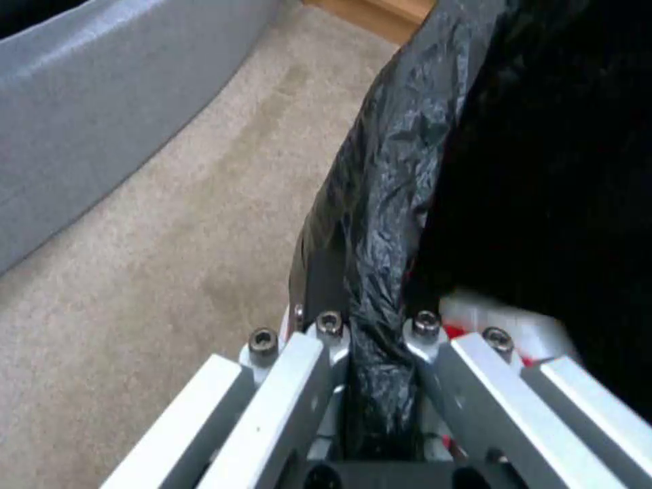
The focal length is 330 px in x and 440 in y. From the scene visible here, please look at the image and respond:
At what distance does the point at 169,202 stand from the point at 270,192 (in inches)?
6.15

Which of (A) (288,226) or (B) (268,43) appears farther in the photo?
(B) (268,43)

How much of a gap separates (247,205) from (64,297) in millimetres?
255

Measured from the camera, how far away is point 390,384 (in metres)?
0.091

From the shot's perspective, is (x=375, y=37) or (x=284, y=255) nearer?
(x=284, y=255)

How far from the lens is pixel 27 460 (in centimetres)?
33.9

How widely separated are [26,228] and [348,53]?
62.9 centimetres

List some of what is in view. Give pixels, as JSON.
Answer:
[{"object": "bag", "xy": [380, 204]}]

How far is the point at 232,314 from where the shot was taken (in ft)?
1.451

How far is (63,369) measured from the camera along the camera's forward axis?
1.247 ft

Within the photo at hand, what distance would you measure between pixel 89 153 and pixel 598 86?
53.3cm

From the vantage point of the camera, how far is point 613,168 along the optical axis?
0.564 feet

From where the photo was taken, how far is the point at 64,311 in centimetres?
40.8

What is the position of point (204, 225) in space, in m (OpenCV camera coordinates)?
(-0.182, -0.020, 0.500)

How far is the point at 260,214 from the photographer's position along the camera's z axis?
52.4cm

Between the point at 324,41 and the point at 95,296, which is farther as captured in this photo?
the point at 324,41

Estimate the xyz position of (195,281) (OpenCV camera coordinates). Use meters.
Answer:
(-0.179, 0.040, 0.455)

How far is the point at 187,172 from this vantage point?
21.33 inches
